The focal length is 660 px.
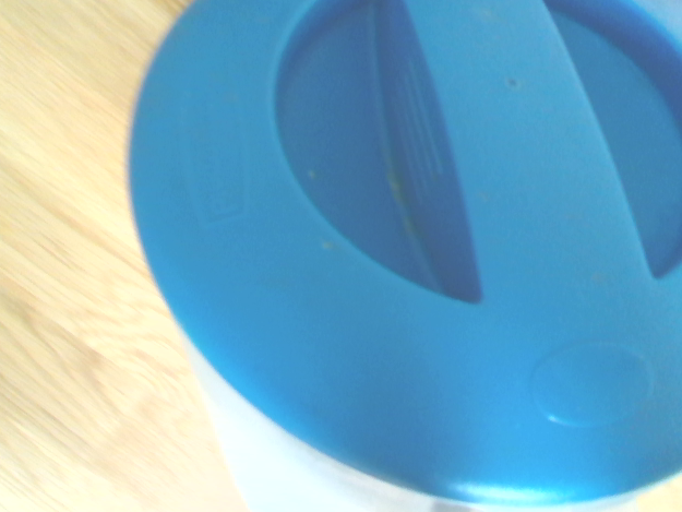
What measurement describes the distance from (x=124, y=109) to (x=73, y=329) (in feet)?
0.367

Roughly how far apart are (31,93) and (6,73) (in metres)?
0.014

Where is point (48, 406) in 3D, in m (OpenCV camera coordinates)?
(-0.146, 0.075, 0.334)

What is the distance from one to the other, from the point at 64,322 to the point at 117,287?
0.100 feet

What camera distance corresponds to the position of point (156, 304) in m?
0.335

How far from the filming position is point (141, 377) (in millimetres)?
337

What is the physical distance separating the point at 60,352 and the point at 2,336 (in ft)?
0.092

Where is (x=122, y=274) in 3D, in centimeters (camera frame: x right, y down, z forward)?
(-10.9, 0.9, 33.3)

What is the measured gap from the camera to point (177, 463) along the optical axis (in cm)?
34.3

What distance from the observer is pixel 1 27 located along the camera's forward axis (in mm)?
313

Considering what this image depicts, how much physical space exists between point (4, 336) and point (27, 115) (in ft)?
0.356

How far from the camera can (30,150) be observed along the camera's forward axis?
1.060ft

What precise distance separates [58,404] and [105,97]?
0.154m

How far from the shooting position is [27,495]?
0.337 metres

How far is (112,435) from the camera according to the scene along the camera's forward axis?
33.9cm

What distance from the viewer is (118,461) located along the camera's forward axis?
340mm

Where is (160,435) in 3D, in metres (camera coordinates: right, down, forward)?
(-0.092, 0.091, 0.340)

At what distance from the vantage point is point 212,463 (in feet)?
1.136
